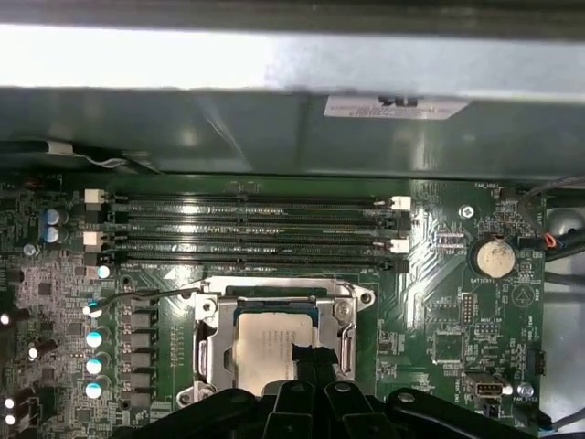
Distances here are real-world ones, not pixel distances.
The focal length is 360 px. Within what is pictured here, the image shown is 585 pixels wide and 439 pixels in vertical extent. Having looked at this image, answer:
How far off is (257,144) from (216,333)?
0.105m

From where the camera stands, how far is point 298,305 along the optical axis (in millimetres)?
187

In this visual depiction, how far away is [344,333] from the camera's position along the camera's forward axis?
188 millimetres

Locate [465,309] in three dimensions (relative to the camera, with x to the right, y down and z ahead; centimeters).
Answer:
(9.4, 4.6, 19.4)

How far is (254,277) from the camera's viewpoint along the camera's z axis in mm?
191

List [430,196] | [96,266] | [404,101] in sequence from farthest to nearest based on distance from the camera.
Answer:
[430,196], [96,266], [404,101]

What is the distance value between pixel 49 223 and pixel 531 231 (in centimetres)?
25.3

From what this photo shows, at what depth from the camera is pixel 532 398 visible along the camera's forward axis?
0.640 ft

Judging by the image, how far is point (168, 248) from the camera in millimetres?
191

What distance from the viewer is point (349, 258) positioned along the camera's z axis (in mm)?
191

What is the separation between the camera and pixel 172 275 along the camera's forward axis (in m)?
0.192

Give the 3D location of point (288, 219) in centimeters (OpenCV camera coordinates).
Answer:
(-0.1, -0.3, 19.0)

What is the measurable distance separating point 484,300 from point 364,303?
0.066 metres

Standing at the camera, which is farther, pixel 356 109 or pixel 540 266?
pixel 540 266

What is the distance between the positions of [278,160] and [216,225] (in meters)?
0.058

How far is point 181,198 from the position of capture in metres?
0.190

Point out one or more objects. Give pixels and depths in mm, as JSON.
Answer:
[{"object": "coin battery", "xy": [494, 259], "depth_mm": 187}, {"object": "cpu", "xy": [267, 341], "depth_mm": 185}, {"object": "open metal-framed socket", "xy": [208, 341], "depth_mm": 181}]
